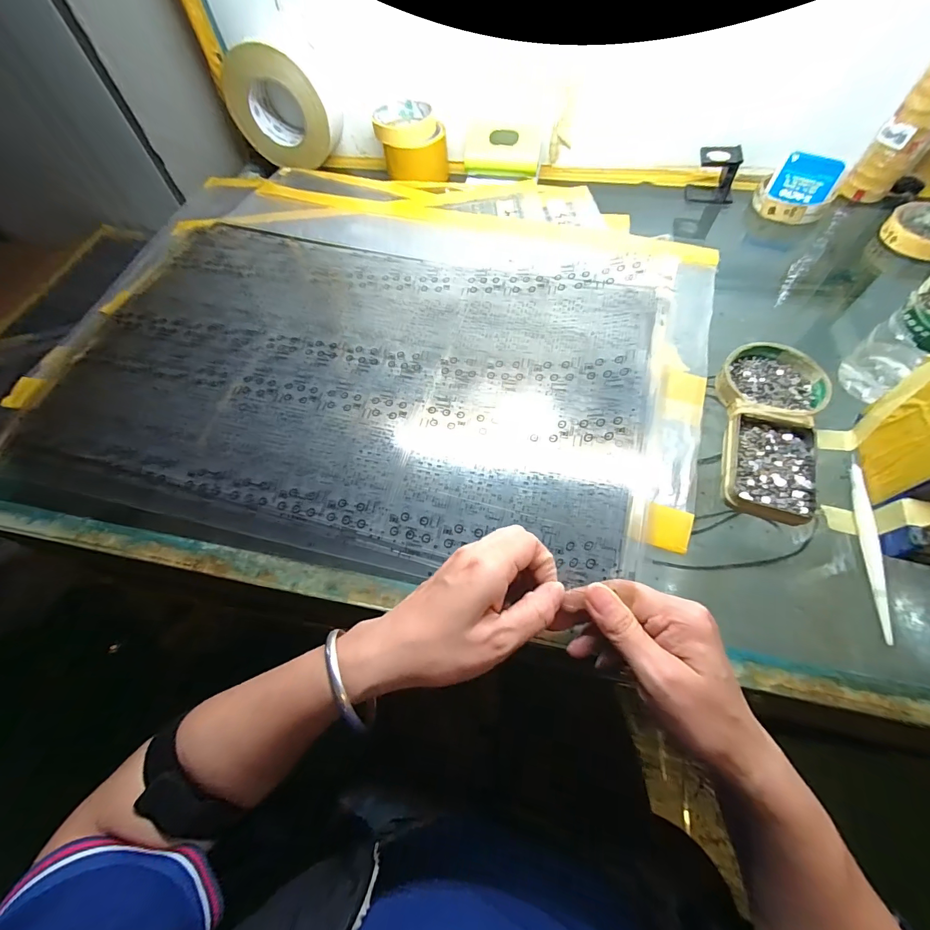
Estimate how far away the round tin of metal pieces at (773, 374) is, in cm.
35.7
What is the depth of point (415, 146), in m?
0.53
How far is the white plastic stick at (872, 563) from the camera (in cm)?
29.3
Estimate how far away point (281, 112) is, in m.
0.53
